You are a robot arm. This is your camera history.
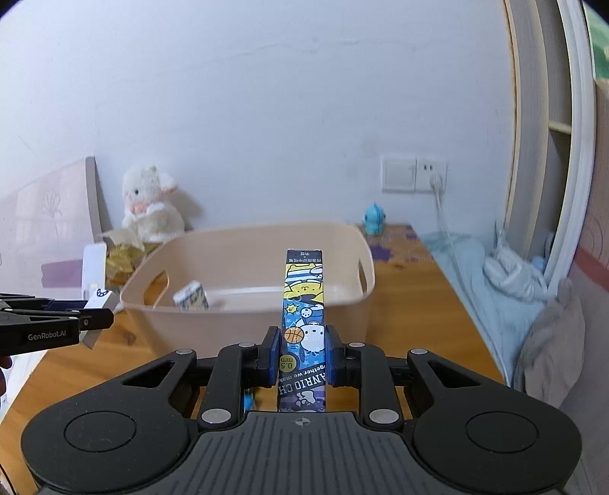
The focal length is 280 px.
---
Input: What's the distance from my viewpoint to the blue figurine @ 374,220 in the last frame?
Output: 62.7 cm.
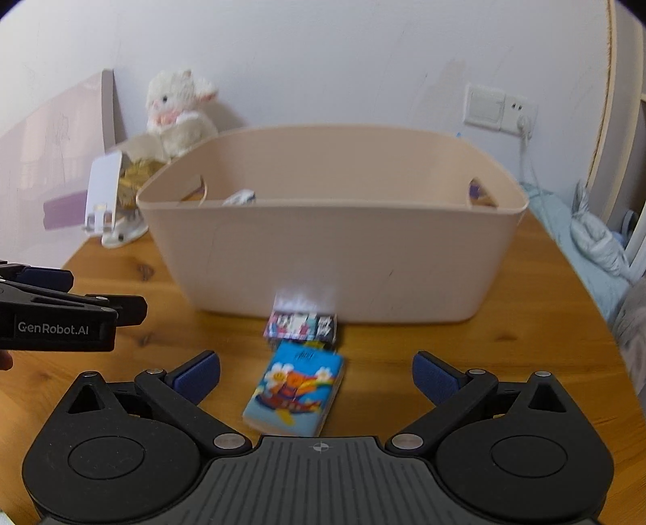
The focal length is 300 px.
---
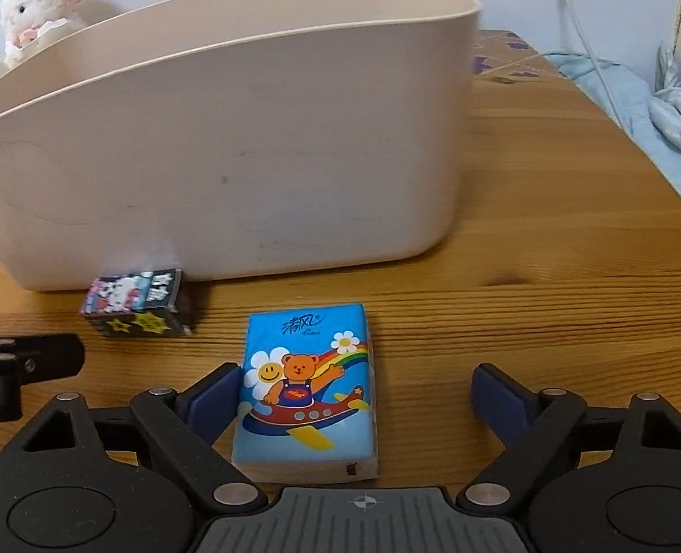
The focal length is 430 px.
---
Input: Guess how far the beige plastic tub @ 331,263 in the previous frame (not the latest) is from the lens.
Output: 18.8 cm.
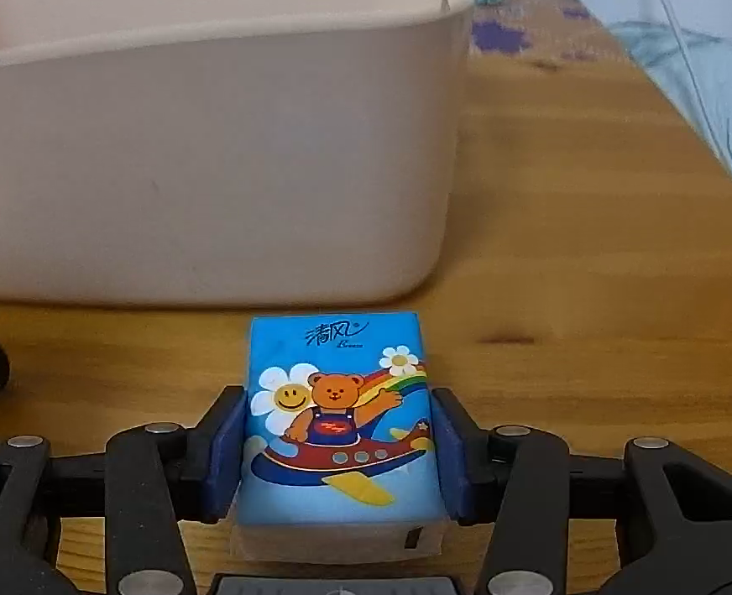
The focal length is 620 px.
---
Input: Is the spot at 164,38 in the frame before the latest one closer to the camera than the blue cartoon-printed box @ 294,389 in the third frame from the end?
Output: No.
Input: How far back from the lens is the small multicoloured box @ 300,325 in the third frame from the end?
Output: 22.1 cm.
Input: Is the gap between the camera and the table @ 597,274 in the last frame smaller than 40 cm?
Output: Yes.
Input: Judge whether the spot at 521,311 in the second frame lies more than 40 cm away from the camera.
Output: No.
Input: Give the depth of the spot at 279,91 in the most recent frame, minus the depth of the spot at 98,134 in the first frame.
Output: -41.0 cm.
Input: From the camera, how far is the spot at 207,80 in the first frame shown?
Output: 52.5 cm.
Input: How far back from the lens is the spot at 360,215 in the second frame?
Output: 15.9 cm.
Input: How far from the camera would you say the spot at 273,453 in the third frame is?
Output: 11.3 cm.
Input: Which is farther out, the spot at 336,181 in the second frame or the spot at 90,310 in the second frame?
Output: The spot at 336,181 in the second frame.
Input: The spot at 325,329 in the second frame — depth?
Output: 21.7 cm.
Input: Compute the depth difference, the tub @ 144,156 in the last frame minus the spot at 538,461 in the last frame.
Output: 8.4 cm.
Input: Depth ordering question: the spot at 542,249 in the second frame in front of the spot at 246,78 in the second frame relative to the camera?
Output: Yes.
